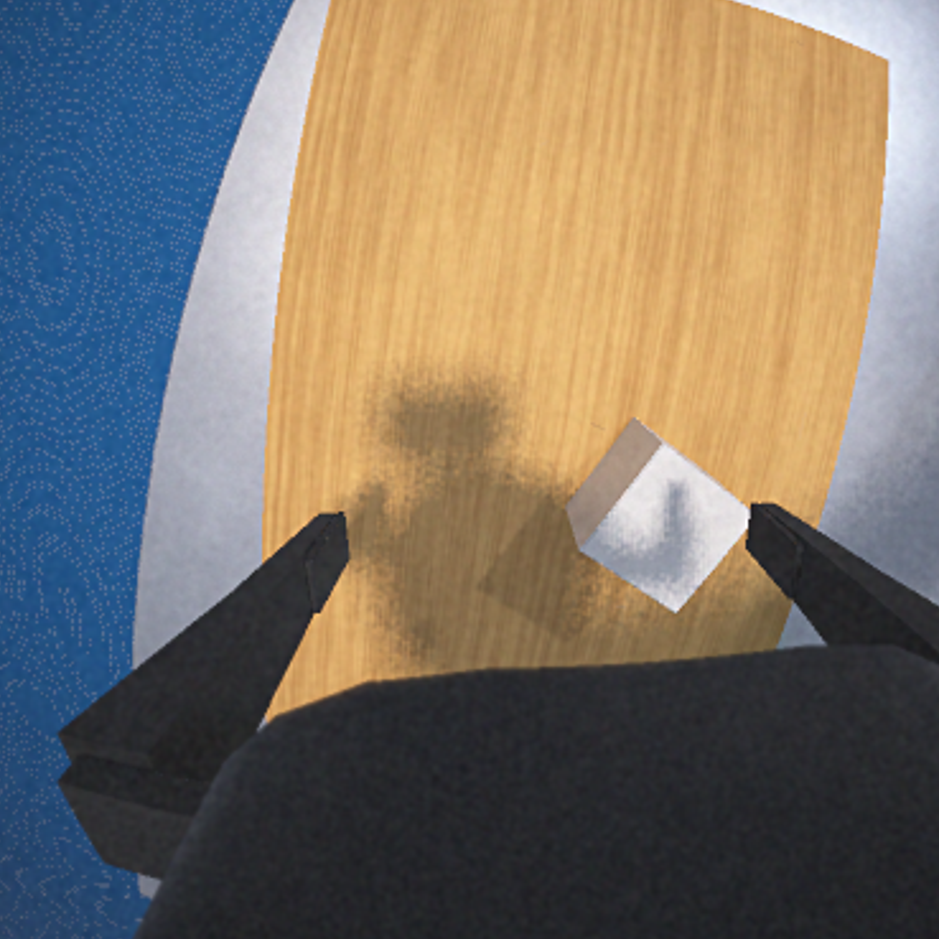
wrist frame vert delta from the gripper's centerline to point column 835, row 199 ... 9.9 cm up
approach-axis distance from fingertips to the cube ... 5.9 cm
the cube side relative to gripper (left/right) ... Right
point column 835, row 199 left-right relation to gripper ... Right
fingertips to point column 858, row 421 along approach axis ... 10.8 cm
